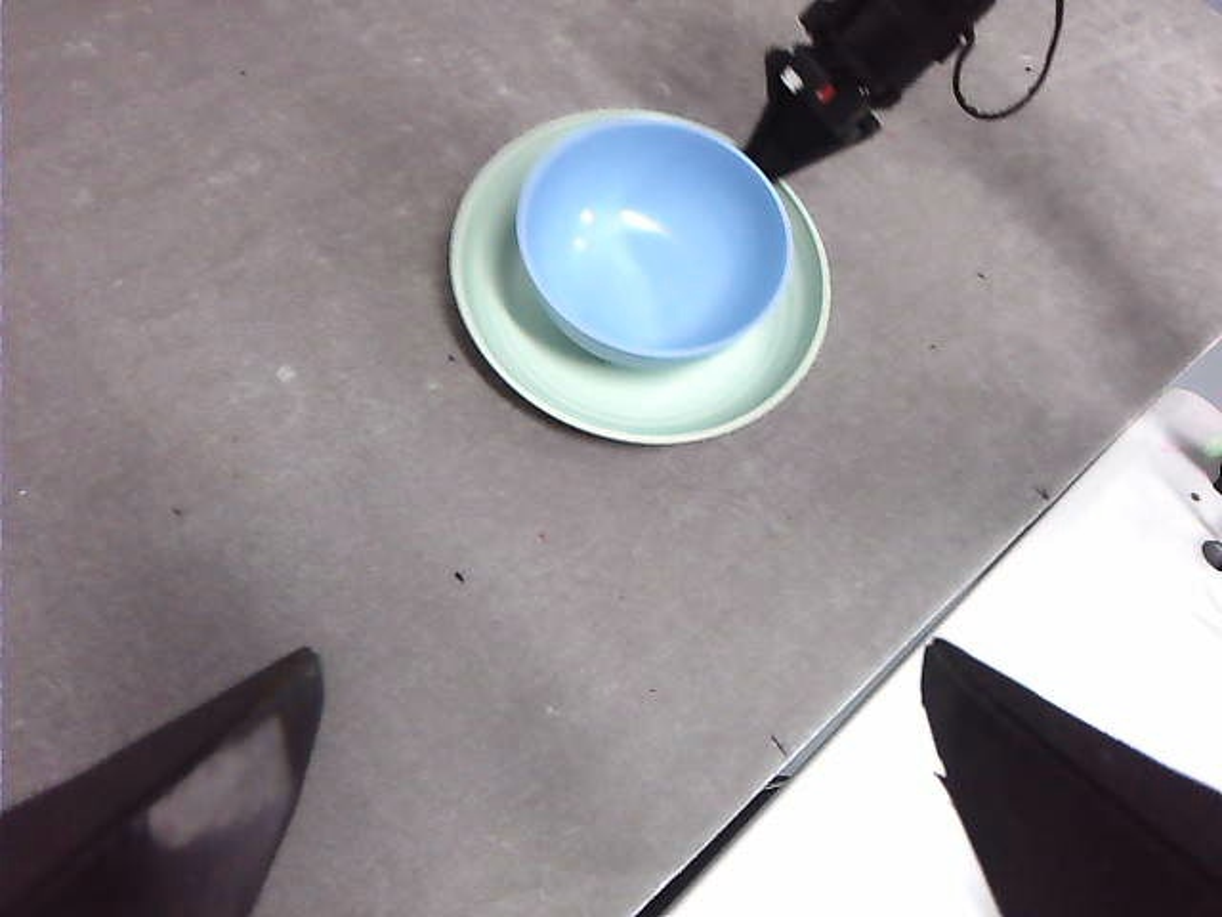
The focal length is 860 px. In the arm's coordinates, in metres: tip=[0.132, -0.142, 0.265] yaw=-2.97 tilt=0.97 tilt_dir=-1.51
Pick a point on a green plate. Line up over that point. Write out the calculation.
Green plate: pixel (684, 402)
Where the gripper would land: (520, 913)
Gap right in the image ≈ 0.067 m
Gap up in the image ≈ 0.237 m
Image right, in the arm's axes = (cos(yaw), sin(yaw)) = (cos(-2.97), sin(-2.97)) = (-0.985, -0.171)
Image up, in the arm's axes = (-sin(yaw), cos(yaw)) = (0.171, -0.985)
Move = gap right × image right + gap up × image up = 0.067 × (-0.985, -0.171) + 0.237 × (0.171, -0.985) = (-0.025, -0.245) m
New position = tip + move = (0.132, -0.142) + (-0.025, -0.245) = (0.107, -0.387) m
Distance to move = √((-0.025)² + (-0.245)²) = 0.246 m
Lined up before moving (within 0.02 m)? 0.246 ≥ 0.02, so no
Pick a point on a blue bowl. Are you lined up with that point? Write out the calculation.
Blue bowl: pixel (655, 243)
Where the gripper would land: (520, 913)
Gap right in the image ≈ 0.052 m
Gap up in the image ≈ 0.343 m
Image right, in the arm's axes = (cos(yaw), sin(yaw)) = (cos(-2.97), sin(-2.97)) = (-0.985, -0.171)
Image up, in the arm's axes = (-sin(yaw), cos(yaw)) = (0.171, -0.985)
Move = gap right × image right + gap up × image up = 0.052 × (-0.985, -0.171) + 0.343 × (0.171, -0.985) = (0.007, -0.347) m
New position = tip + move = (0.132, -0.142) + (0.007, -0.347) = (0.139, -0.489) m
Distance to move = √(0.007² + (-0.347)²) = 0.347 m
Lined up (within 0.02 m)? 0.347 ≥ 0.02, so no
